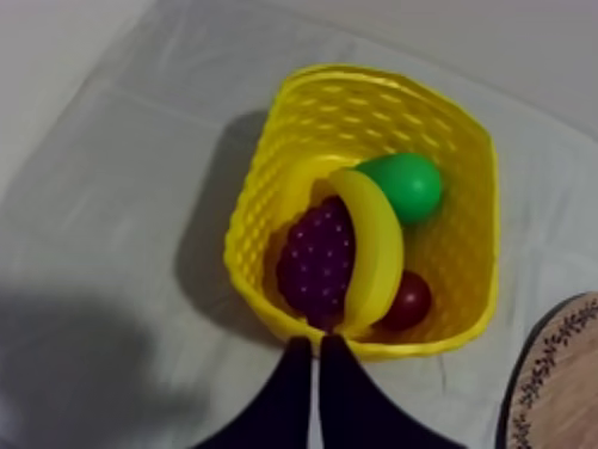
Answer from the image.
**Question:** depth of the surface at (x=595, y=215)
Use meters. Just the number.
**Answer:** 0.483

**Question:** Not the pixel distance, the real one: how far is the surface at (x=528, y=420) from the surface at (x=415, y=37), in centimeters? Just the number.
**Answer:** 46.5

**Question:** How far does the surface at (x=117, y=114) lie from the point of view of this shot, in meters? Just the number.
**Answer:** 0.467

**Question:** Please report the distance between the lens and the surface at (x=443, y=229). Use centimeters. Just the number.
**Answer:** 40.4

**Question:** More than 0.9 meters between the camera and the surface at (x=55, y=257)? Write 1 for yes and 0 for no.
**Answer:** 0

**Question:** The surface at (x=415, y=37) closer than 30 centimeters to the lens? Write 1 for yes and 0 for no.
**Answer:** 0

